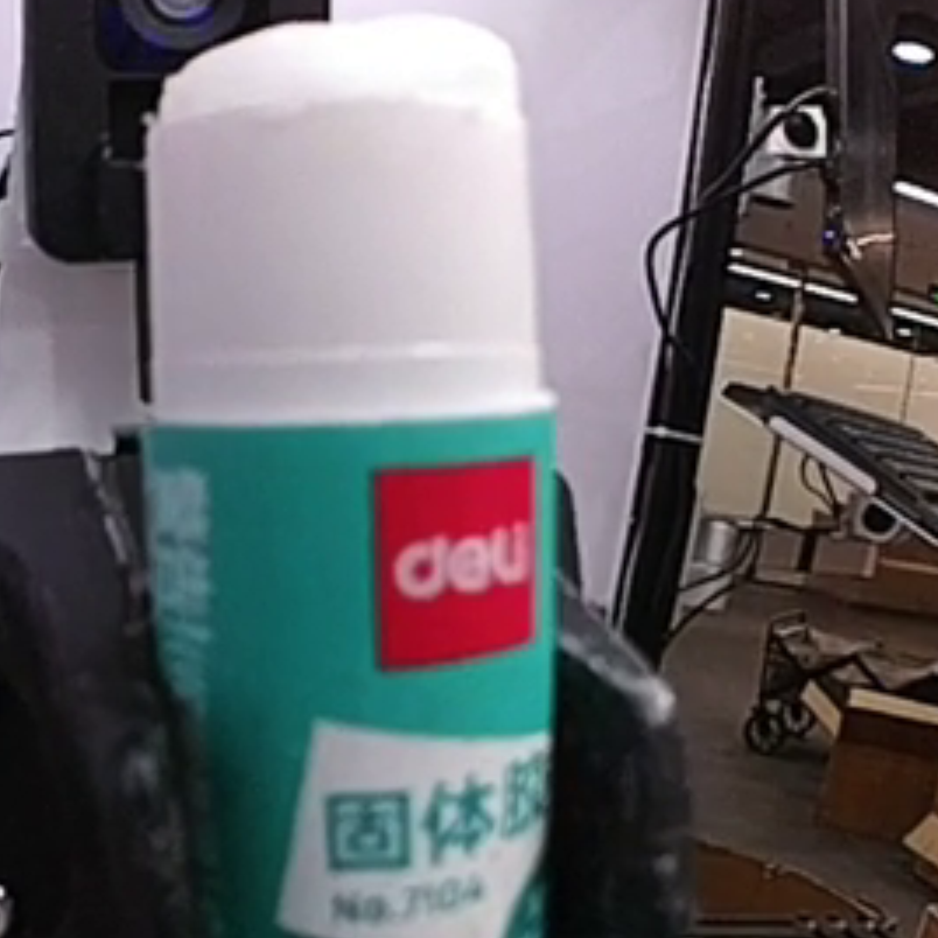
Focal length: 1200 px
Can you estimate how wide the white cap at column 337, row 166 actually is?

Around 0.8 in, I'd say.

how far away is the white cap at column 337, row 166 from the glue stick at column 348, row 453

The distance is about 0.6 in.

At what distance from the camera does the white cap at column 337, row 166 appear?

Its depth is about 2.3 in.

